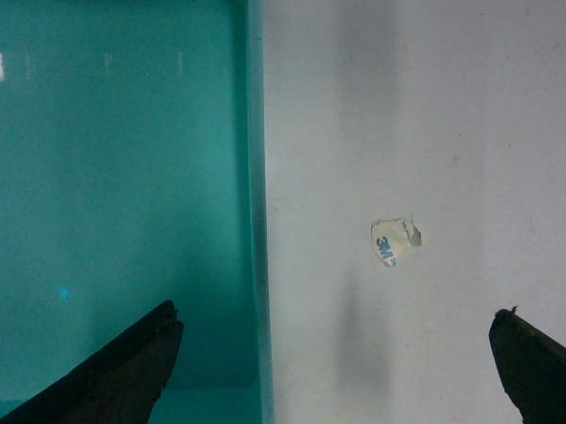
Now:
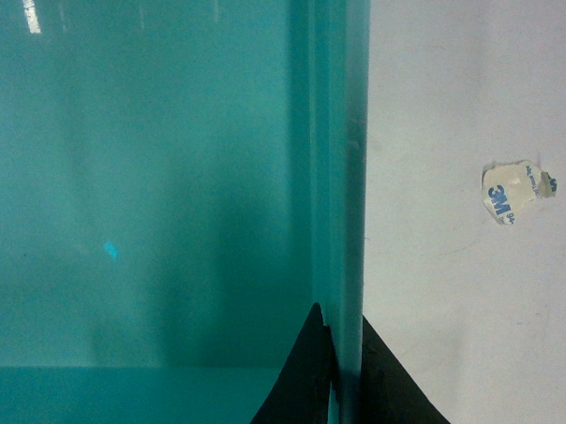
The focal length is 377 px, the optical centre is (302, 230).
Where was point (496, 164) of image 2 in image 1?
[380, 220]
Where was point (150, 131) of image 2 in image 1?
[110, 195]
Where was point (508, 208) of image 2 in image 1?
[391, 254]
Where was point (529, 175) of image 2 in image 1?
[405, 229]
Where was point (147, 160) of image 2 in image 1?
[107, 217]
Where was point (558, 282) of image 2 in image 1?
[434, 311]
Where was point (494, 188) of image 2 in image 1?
[380, 239]
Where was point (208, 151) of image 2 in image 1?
[157, 210]
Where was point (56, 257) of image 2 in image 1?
[23, 298]
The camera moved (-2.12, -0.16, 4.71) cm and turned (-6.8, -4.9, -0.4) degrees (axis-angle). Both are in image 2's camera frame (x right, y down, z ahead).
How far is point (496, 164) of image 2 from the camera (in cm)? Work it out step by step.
Same point in image 1: (380, 220)
Lens distortion: small
With the camera's turn undone = (380, 220) rotated by (6.8, 4.9, 0.4) degrees = (416, 175)
Disparity in x = 416 - 496 = -80 px
Pixels from centre = 416 - 302 = 114 px
Depth = (focal length · move right - pixels from centre · move ahead) / disparity = (377 · (-2.12) - 114 · 4.71) / (-80) = (-799.24 - 536.94) / (-80) = -1336.18 / (-80) = 16.7 cm
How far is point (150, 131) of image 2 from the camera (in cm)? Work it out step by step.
Same point in image 1: (110, 195)
Lens distortion: small
With the camera's turn undone = (110, 195) rotated by (6.8, 4.9, 0.4) degrees = (146, 150)
Disparity in y = 150 - 131 = 19 px
Pixels from centre = 150 - 230 = -80 px
Depth = (focal length · move down - pixels from centre · move ahead) / disparity = (377 · (-0.16) - (-80) · 4.71) / 19 = (-60.32 - (-376.8)) / 19 = 316.48 / 19 = 16.7 cm
